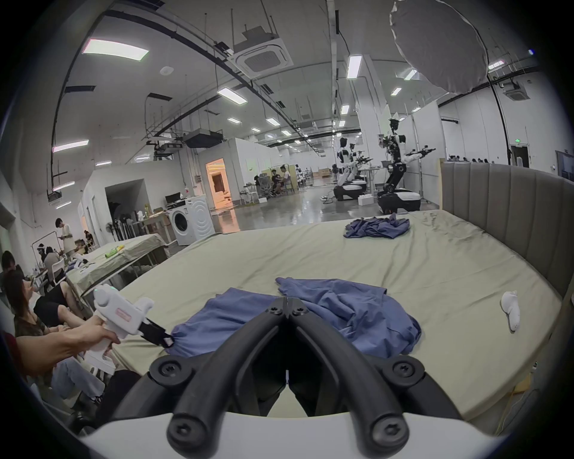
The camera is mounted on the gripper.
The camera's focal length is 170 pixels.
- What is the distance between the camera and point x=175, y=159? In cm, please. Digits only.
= 642.3
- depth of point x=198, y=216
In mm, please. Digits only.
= 2837
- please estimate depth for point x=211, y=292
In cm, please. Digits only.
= 56.7
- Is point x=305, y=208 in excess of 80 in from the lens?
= yes
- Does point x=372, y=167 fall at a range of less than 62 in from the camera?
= no
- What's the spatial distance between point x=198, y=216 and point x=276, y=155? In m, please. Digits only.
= 6.068
